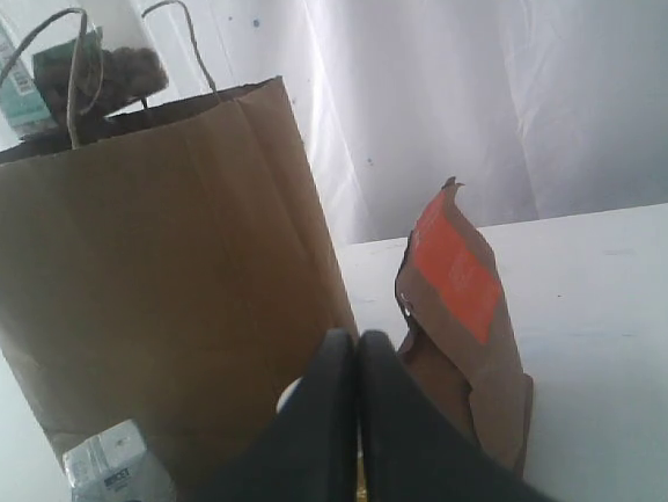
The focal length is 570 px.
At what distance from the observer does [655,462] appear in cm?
34.5

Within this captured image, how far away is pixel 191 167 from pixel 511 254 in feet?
1.426

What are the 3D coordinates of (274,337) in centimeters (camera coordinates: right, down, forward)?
(-3.5, 5.1, 33.9)

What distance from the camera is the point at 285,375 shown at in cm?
33.8

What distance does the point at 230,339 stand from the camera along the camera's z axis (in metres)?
0.346

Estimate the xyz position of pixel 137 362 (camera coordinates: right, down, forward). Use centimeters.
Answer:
(-12.2, 6.9, 36.3)

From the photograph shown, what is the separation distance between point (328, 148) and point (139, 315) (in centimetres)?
54.7

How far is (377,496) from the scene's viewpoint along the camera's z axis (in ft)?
0.229

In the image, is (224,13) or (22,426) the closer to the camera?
(22,426)

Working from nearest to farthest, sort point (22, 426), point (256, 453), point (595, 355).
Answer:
point (256, 453)
point (595, 355)
point (22, 426)

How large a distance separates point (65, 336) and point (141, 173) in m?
0.127

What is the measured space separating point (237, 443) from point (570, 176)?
57.2cm

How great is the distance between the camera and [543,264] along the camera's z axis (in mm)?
594

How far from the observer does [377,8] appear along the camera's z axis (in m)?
0.721

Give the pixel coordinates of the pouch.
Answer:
[467,328]

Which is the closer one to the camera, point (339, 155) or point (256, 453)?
point (256, 453)

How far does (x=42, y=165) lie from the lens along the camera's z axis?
0.312 metres

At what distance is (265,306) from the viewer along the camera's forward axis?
32.8 cm
